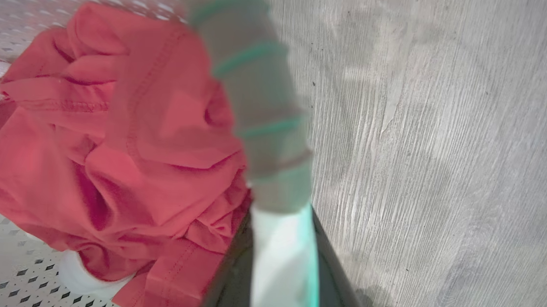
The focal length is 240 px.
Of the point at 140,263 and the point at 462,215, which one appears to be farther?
the point at 462,215

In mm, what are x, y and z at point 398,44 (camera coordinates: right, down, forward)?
(137, -120, 262)

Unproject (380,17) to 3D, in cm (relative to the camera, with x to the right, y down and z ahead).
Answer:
(11.6, -14.8, 25.8)

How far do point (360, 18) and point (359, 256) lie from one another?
1.008 ft

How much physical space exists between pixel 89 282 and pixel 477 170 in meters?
0.414

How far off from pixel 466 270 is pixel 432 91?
25.4cm

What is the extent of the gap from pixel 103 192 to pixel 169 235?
0.168ft

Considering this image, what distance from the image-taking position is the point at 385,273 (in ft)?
1.119

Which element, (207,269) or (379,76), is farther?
(379,76)

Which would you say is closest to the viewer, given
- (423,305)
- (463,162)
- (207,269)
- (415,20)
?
(207,269)

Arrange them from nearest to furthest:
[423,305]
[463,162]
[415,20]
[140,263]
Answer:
[140,263], [415,20], [463,162], [423,305]

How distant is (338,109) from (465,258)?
0.883ft

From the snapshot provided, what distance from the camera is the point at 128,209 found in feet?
0.520

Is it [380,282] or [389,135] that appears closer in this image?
[389,135]

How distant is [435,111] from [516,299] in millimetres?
307

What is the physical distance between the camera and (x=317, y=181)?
12.63 inches

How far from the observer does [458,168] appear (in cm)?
28.6

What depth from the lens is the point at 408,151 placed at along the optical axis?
290 mm

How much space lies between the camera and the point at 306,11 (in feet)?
0.882

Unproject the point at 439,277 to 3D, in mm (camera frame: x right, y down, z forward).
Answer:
(235, 176, 328)

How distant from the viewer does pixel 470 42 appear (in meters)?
0.250

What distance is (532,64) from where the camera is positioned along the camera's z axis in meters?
0.244

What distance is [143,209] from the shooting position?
159mm
